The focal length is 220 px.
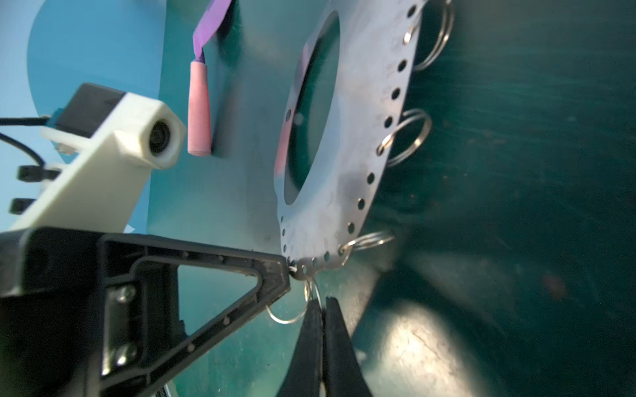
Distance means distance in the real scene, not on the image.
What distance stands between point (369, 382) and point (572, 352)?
8.4 centimetres

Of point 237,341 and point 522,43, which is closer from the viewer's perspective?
point 522,43

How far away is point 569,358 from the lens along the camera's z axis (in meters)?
0.07

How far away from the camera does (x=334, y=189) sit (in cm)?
10.9

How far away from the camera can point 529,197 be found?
0.258 ft

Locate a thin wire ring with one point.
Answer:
(287,321)

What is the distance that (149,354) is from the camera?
3.76 inches

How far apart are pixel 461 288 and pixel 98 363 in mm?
137

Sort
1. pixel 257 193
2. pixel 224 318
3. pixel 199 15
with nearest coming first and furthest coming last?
pixel 224 318 < pixel 257 193 < pixel 199 15

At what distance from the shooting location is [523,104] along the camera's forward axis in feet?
0.26

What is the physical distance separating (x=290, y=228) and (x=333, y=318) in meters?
0.07

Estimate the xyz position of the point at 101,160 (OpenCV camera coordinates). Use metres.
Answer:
(-0.101, -0.017, 0.103)

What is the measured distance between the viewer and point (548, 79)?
0.07 m

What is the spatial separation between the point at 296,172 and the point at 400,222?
0.275 ft

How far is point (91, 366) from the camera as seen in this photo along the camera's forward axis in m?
0.08

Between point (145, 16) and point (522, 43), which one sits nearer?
point (522, 43)

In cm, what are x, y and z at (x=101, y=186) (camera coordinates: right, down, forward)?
(-9.9, -0.6, 10.3)

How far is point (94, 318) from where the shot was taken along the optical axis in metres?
0.08
